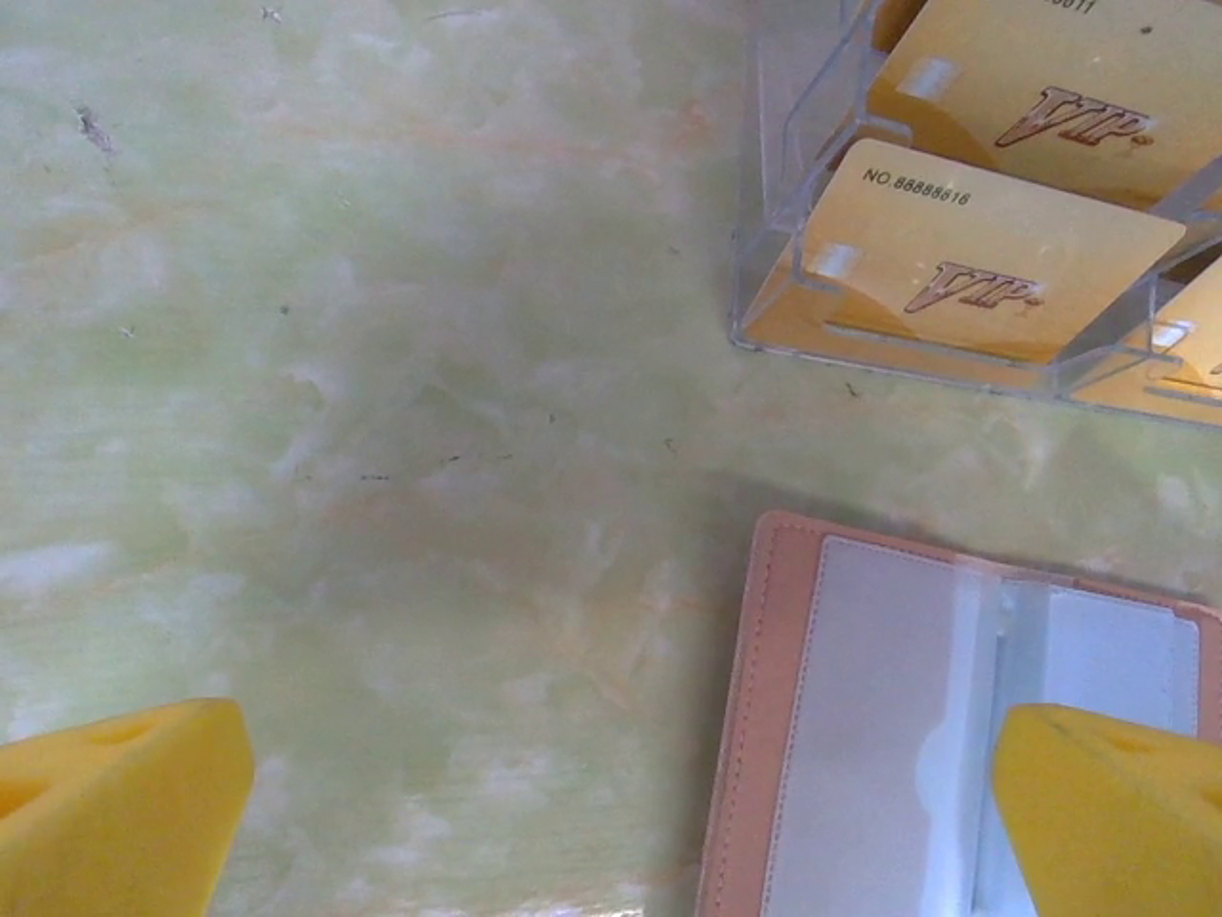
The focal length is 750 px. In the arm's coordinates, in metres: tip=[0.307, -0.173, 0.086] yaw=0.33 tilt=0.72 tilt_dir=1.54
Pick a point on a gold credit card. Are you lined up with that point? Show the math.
Gold credit card: at (1083, 96)
Going straight down, the gripper lands at: (522, 642)
Offset right in the image: about 0.101 m
Offset up in the image: about 0.111 m
Image right, in the arm's axes = (cos(yaw), sin(yaw)) = (cos(0.33), sin(0.33)) = (0.946, 0.324)
Image up, in the arm's axes = (-sin(yaw), cos(yaw)) = (-0.324, 0.946)
Move = offset right * image right + offset up * image up = 0.101 * (0.946, 0.324) + 0.111 * (-0.324, 0.946) = (0.060, 0.138) m
New position = tip + move = (0.307, -0.173) + (0.060, 0.138) = (0.367, -0.035) m
Distance to move = sqrt(0.060^2 + 0.138^2) = 0.150 m
Lined up (within 0.02 m)? 0.150 >= 0.02, so no
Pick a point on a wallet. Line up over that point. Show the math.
Wallet: at (888, 650)
Going straight down, the gripper lands at: (522, 642)
Offset right in the image: about 0.086 m
Offset up in the image: about -0.003 m
Image right, in the arm's axes = (cos(yaw), sin(yaw)) = (cos(0.33), sin(0.33)) = (0.946, 0.324)
Image up, in the arm's axes = (-sin(yaw), cos(yaw)) = (-0.324, 0.946)
Move = offset right * image right + offset up * image up = 0.086 * (0.946, 0.324) + (-0.003) * (-0.324, 0.946) = (0.082, 0.025) m
New position = tip + move = (0.307, -0.173) + (0.082, 0.025) = (0.389, -0.148) m
Distance to move = sqrt(0.082^2 + 0.025^2) = 0.086 m
Lined up already (within 0.02 m)? 0.086 >= 0.02, so no
